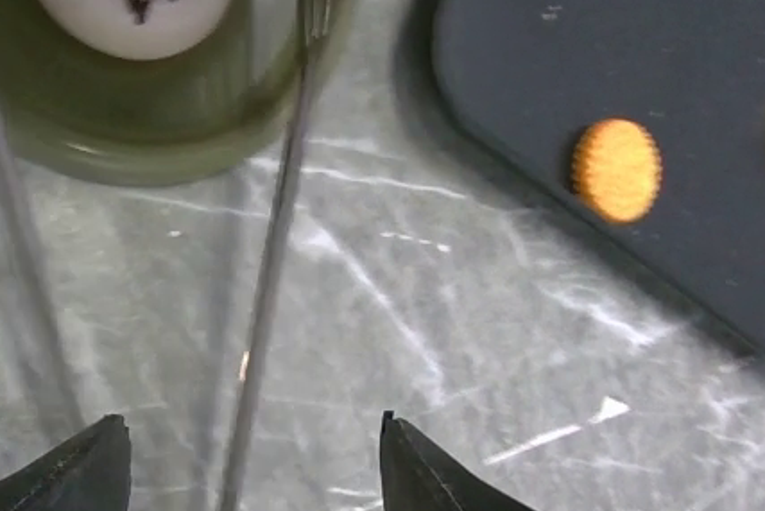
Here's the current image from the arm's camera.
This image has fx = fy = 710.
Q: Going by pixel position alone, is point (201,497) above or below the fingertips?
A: below
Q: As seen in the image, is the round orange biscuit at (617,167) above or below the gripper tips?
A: above
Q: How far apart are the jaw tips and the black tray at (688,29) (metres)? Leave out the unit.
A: 0.349
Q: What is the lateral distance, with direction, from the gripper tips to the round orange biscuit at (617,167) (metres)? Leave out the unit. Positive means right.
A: 0.162
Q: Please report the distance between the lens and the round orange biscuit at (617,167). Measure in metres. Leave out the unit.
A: 0.328
